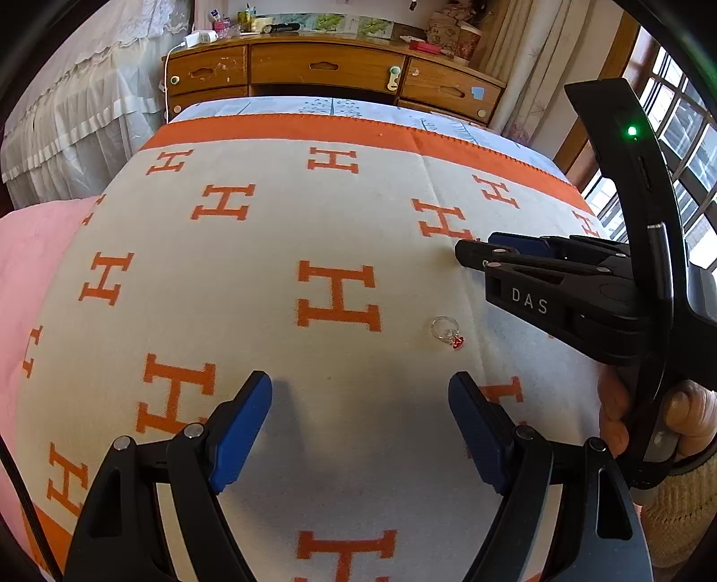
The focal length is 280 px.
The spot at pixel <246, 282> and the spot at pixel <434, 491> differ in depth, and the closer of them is the spot at pixel <434, 491>.
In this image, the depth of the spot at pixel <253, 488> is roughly 99mm.
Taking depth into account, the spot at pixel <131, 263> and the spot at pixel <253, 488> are 167mm apart.
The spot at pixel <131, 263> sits 146mm from the camera.
